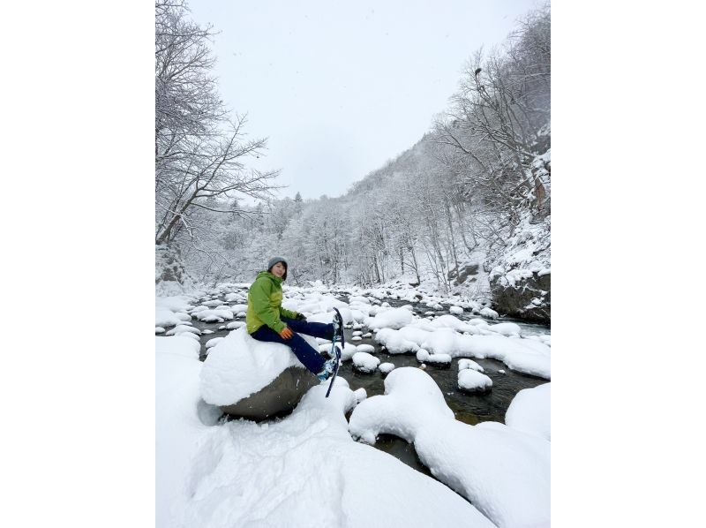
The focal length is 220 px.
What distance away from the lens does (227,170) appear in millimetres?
3598

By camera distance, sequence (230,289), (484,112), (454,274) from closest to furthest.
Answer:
1. (484,112)
2. (230,289)
3. (454,274)

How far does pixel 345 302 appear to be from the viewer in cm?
770

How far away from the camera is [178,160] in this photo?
3.02m

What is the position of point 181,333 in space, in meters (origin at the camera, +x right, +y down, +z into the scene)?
(-3.16, 1.28, 3.99)

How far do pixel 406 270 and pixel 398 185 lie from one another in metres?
4.90

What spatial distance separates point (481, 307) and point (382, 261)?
23.2 feet

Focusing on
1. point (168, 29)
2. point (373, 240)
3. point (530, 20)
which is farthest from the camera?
point (373, 240)

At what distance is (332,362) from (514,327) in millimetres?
3923

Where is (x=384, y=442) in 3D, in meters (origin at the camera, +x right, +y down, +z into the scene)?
(0.25, 1.42, 1.72)

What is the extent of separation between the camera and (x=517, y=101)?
10.9 feet

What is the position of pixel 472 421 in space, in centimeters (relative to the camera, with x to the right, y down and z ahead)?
(116, 153, 210)

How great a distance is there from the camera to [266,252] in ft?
16.8

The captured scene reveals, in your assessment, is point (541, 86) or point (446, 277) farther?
point (446, 277)

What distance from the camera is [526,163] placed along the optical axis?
3104 millimetres

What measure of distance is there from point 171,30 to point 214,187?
183cm

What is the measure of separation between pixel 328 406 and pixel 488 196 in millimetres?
5050

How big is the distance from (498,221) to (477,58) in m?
2.90

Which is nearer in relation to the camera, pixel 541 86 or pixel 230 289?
pixel 541 86

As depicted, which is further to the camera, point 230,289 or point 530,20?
point 230,289

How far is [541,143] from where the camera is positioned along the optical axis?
259cm

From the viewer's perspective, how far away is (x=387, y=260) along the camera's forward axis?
1294 centimetres

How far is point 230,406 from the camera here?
1627 millimetres
